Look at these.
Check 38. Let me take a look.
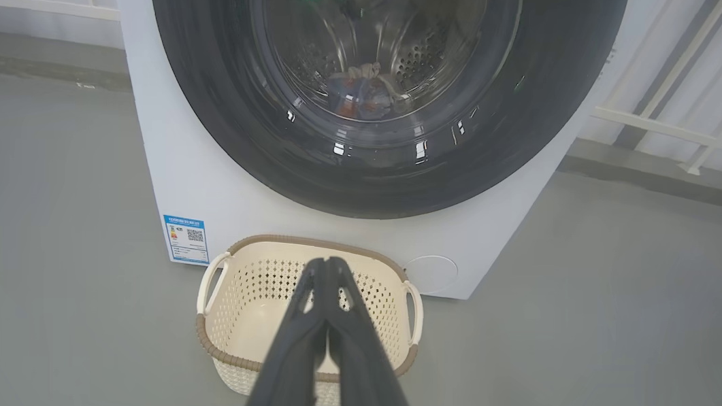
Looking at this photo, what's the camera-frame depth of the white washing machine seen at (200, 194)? approximately 488 millimeters
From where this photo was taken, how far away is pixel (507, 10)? approximately 369 millimeters
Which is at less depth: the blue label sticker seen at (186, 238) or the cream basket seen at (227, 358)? the cream basket
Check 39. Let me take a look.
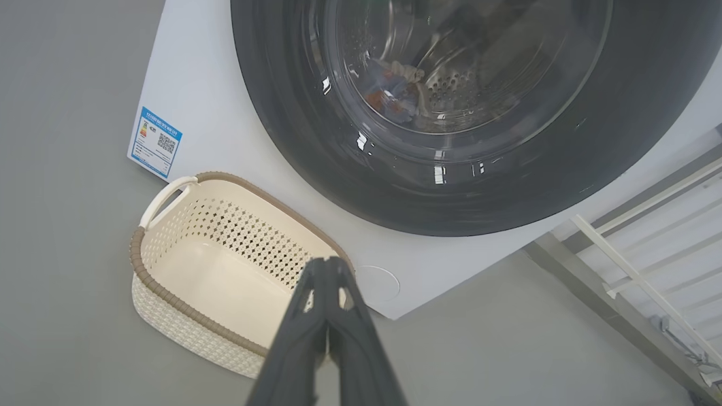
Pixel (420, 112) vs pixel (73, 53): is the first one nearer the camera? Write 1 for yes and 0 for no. 1
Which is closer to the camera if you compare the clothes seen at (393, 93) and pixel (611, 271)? the clothes seen at (393, 93)
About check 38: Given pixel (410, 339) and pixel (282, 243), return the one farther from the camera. pixel (282, 243)
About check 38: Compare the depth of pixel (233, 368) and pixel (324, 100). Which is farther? pixel (324, 100)
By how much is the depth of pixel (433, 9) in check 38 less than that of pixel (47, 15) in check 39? 185 millimeters
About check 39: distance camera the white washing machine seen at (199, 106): approximately 449 millimeters
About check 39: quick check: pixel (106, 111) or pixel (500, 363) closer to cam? pixel (106, 111)
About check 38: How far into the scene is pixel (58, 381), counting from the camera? approximately 400 millimeters
